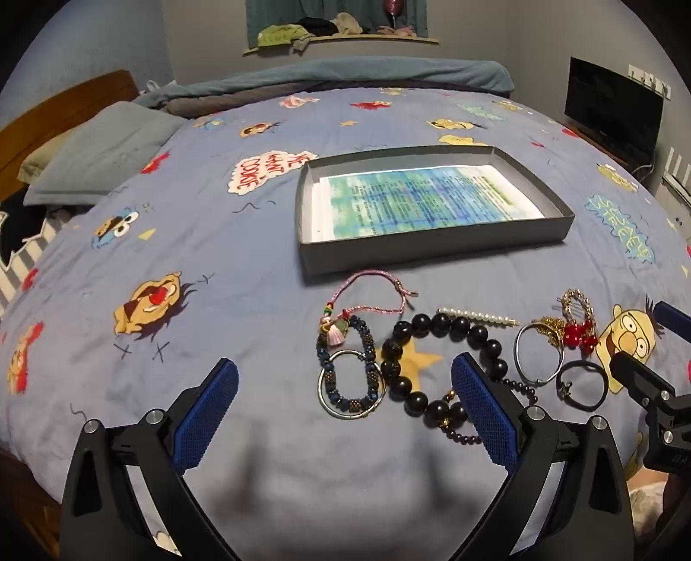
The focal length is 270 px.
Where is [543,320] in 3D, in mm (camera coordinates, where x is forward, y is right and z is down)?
(171, 160, 29)

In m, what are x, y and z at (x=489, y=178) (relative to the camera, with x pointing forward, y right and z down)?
(0.320, 0.207, -0.152)

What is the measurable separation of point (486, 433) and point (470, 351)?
11.2cm

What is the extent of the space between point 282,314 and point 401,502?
16.5 cm

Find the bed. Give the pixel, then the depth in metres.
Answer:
(173, 258), 0.273 metres

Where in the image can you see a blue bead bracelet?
(367, 371)

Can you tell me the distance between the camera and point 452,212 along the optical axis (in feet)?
0.91

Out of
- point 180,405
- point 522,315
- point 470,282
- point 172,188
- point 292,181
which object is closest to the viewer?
point 180,405

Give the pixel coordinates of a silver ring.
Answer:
(322, 389)

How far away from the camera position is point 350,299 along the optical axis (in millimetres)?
213

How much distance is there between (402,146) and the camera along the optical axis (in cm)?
41.5

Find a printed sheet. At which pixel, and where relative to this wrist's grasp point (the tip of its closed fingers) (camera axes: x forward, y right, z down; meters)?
(415, 198), offset (0.170, 0.084, -0.139)

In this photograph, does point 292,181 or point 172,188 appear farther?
point 172,188

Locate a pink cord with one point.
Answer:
(372,293)

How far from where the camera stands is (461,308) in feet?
0.63

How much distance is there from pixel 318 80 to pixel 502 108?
0.75 meters

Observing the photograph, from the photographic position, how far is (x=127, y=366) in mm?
173

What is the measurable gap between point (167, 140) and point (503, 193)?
3.247 feet

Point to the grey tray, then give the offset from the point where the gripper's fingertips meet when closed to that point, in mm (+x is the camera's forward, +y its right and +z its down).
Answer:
(432, 250), offset (89, 75, -65)

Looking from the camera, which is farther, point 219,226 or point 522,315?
point 219,226

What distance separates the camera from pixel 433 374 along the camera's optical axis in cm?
16.9

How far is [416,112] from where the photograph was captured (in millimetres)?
587

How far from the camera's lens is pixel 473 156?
33.7 cm
